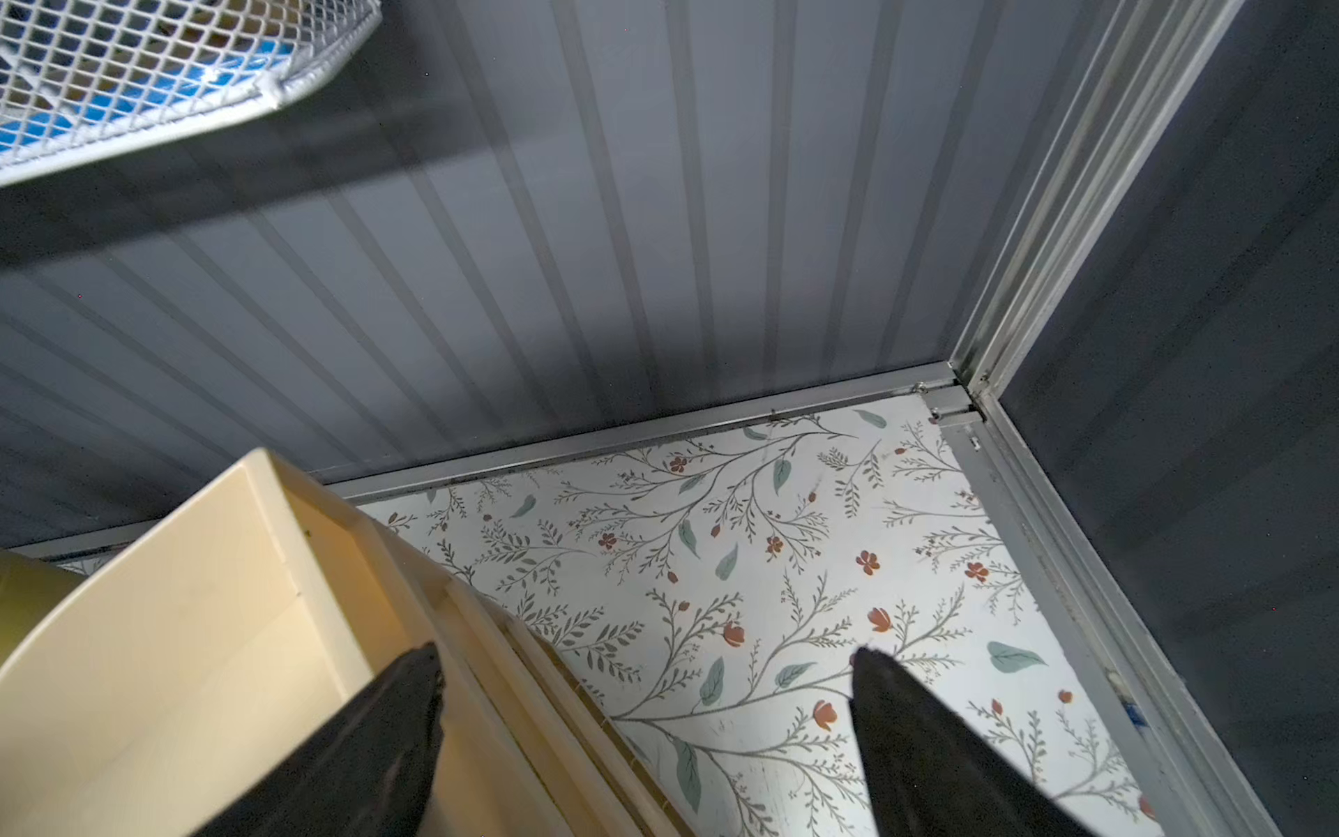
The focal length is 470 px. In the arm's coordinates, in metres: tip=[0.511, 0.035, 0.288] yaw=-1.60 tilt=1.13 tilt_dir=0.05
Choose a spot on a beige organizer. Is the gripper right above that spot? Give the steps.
Beige organizer: at (216, 643)
Where the gripper would land: (721, 765)
Error right in the image: about -0.168 m
Error up in the image: about 0.021 m
Image right, in the arm's axes = (cos(yaw), sin(yaw)) = (cos(-1.60), sin(-1.60)) = (-0.029, -1.000)
Image up, in the arm's axes = (-sin(yaw), cos(yaw)) = (1.000, -0.029)
Move = error right * image right + error up * image up = -0.168 * (-0.029, -1.000) + 0.021 * (1.000, -0.029) = (0.026, 0.167) m
Target = tip + move = (0.511, 0.035) + (0.026, 0.167) = (0.537, 0.202) m
Length of the move = sqrt(0.026^2 + 0.167^2) = 0.169 m
Lined up (within 0.02 m)? 0.169 >= 0.02, so no
